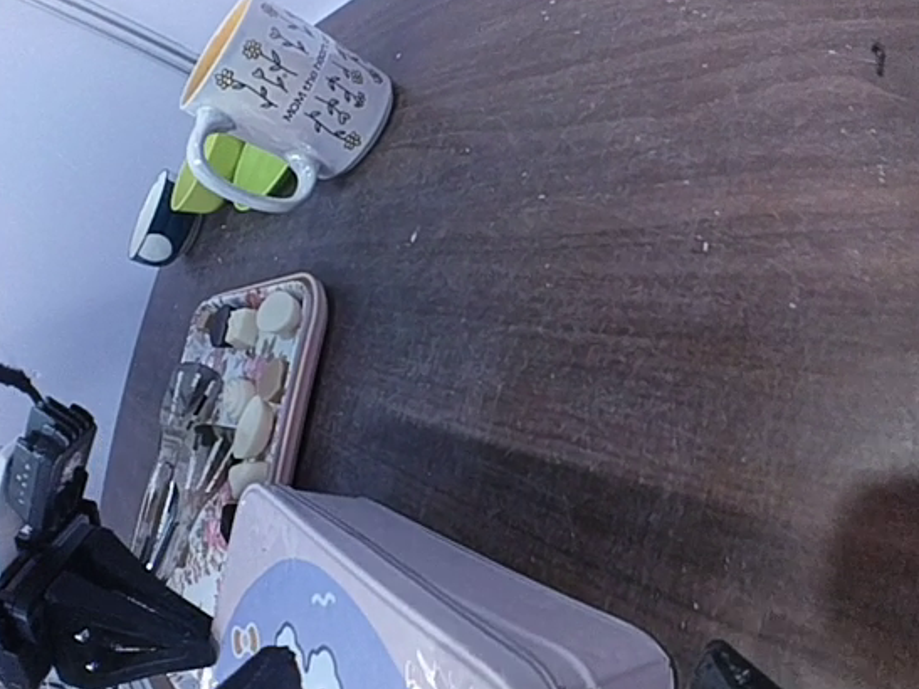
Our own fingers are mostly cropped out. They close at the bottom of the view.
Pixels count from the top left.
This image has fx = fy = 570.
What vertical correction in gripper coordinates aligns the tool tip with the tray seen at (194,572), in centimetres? Down 19.4 cm
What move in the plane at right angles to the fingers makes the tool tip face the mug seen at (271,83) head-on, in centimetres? Left 12.5 cm and up 12.7 cm
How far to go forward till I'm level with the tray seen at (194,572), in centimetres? 21.4 cm
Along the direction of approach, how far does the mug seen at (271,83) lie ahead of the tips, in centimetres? 26.5 cm
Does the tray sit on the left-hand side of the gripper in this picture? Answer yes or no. Yes
